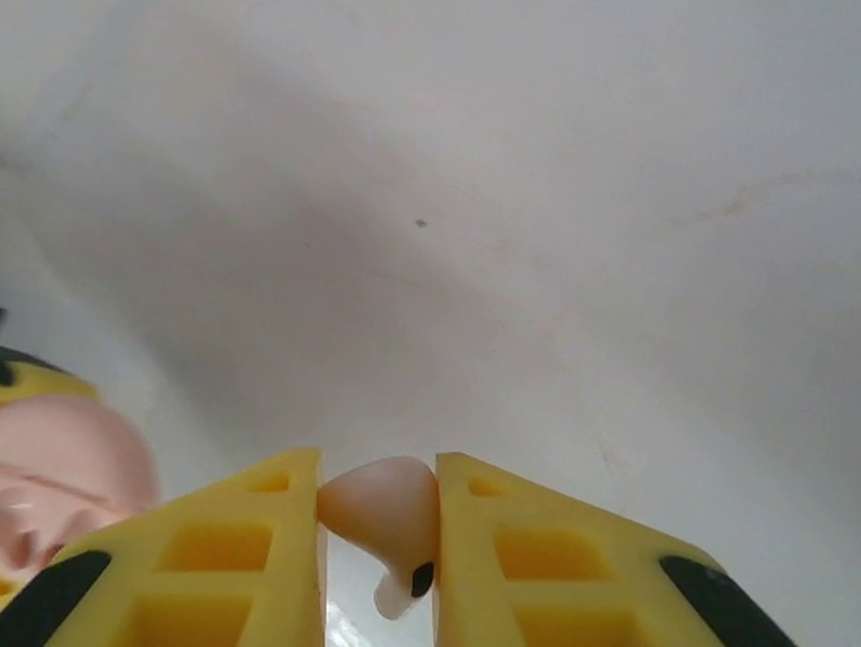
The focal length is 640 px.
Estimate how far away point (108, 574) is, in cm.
6.0
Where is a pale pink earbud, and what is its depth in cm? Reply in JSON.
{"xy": [382, 504], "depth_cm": 7.8}
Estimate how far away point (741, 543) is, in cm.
18.8
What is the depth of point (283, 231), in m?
0.300
